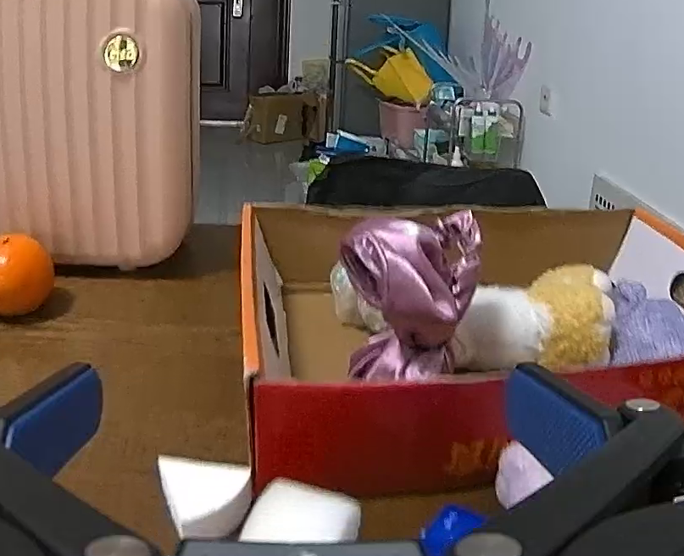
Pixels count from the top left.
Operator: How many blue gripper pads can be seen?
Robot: Two
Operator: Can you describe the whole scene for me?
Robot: An open red and orange cardboard box holding a shiny mauve fabric item and some soft, fuzzy things sits on a brown surface, with an orange and a pink ribbed suitcase to the left. Two blue-padded gripper jaws reach in from the bottom corners, near some white pieces and a bright blue object. Behind are a dark door, a cardboard box and a cluttered corner with a yellow bag and bottles.
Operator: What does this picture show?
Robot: It shows a gripper with blue pads in front of an open box of soft items on a brown surface, with an orange and a pink suitcase nearby.
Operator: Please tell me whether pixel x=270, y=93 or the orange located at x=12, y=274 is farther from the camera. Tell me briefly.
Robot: Pixel x=270, y=93 lies farther out.
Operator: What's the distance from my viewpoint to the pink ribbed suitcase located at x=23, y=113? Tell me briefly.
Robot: The pink ribbed suitcase located at x=23, y=113 sits about 16 in away.
